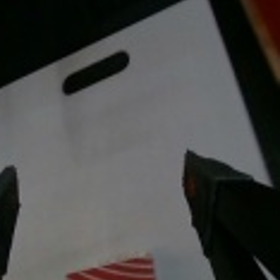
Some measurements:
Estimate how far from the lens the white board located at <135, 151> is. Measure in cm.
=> 38.2 cm.
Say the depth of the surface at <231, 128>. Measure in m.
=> 0.371 m.
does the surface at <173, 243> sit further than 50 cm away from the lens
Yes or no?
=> No.
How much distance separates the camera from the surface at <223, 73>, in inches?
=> 15.6 in.
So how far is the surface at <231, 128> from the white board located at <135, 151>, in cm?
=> 9.2 cm.
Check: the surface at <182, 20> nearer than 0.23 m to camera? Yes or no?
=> No.
